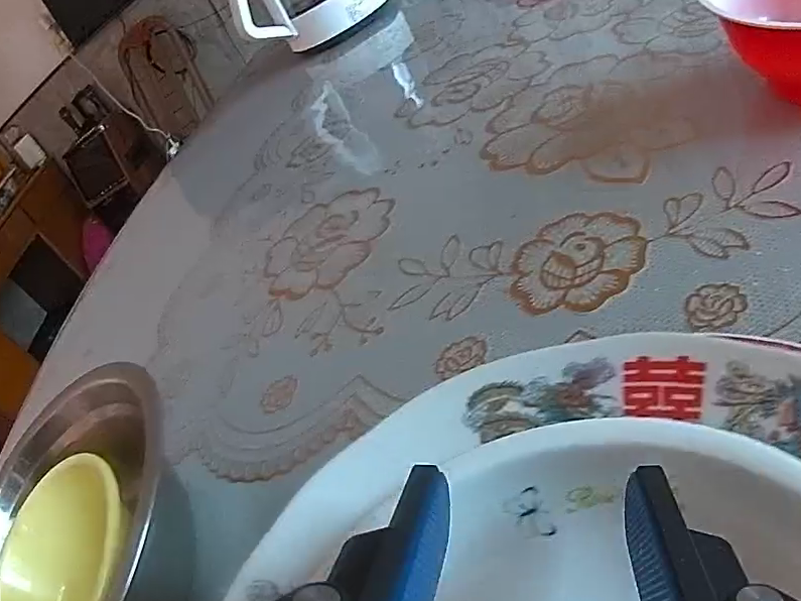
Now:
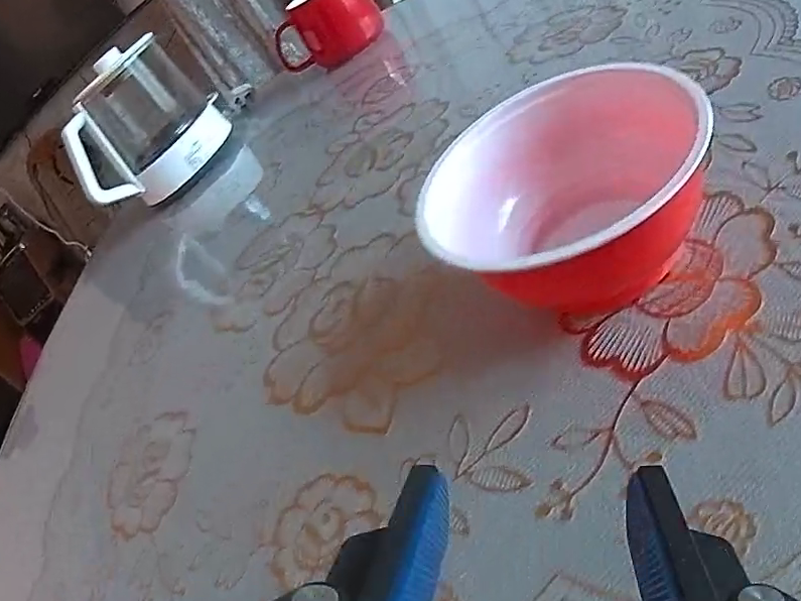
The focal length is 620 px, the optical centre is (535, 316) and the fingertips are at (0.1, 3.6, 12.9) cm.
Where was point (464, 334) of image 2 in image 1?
[714, 118]
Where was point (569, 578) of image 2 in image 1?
out of view
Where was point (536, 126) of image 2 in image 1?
out of view
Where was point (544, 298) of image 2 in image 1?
out of view
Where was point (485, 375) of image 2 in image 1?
[741, 143]
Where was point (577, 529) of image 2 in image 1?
out of view
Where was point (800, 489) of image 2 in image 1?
out of view
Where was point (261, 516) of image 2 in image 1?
[493, 253]
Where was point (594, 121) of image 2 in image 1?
out of view
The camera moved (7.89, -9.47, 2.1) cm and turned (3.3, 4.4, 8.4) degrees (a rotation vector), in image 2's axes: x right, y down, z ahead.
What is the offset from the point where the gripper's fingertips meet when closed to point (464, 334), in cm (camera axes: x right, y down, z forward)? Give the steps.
Match in image 1: (714, 118)
Lens distortion: too large to triangulate
Depth ~ 26.0 cm
Right of the camera = (x - centre x) * depth / focal length = (464 - 535) * 26.0 / 620 = -3.0 cm
Down from the camera = (y - centre y) * depth / focal length = (334 - 316) * 26.0 / 620 = 0.8 cm
Offset = (right, down, depth) - fingertips = (-3.0, 0.8, 26.0) - (0.1, 3.6, 12.9) = (-3.1, -2.8, 13.1) cm
Is that point where the fingertips would close? no
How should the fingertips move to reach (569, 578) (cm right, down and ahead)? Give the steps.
Match in image 1: out of view, so can't triangulate
Depth ~ 17.4 cm
Right of the camera ~ 1.0 cm
Down from the camera ~ 7.8 cm
Offset = (right, down, depth) - fingertips = (1.0, 7.8, 17.4) - (0.1, 3.6, 12.9) = (0.9, 4.2, 4.5) cm
Is that point where the fingertips would close? no
